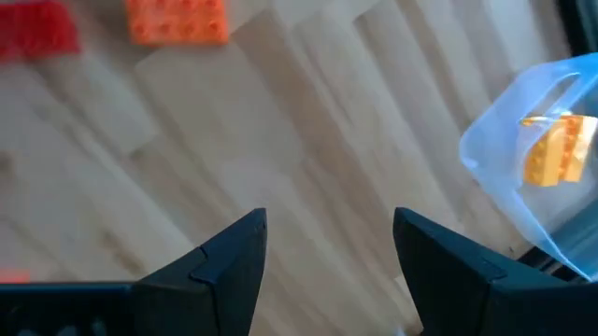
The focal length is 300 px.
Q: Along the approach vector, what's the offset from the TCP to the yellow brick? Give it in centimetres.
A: About 18.0 cm.
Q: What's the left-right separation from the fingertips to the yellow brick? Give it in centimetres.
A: Right by 23.3 cm.
